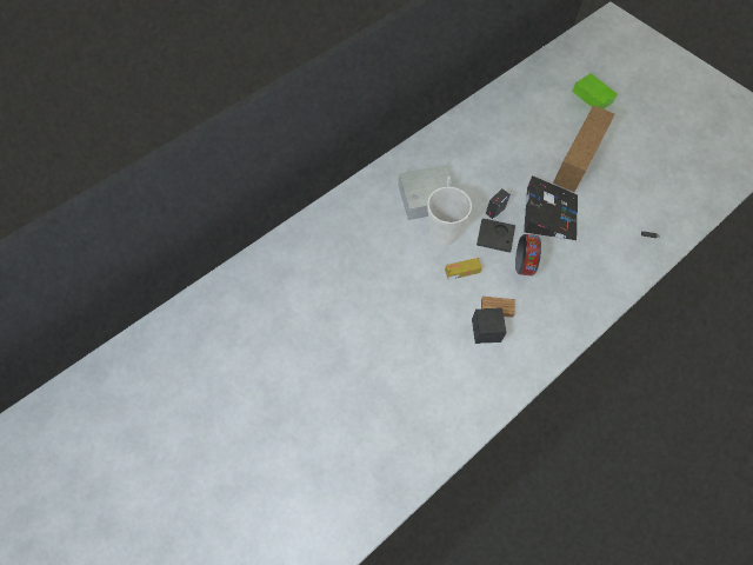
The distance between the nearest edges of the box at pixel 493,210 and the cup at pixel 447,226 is 7.1 cm.
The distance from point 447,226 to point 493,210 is 15.4 cm.
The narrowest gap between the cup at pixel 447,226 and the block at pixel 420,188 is 1.4 cm.
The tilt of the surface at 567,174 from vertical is 0 deg.
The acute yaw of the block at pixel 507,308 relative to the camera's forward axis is 84 deg.
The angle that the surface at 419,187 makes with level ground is 0 deg.
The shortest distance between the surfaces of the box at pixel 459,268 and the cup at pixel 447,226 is 5.3 cm.
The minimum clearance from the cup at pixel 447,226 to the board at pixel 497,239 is 4.2 cm.
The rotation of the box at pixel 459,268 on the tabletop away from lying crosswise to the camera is 14 deg.
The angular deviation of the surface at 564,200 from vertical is 69 deg.
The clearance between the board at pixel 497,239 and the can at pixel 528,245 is 1.1 cm.
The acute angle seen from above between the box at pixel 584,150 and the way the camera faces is 30 deg.
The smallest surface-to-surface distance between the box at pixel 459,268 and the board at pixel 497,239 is 4.3 cm.
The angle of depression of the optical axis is 63 deg.
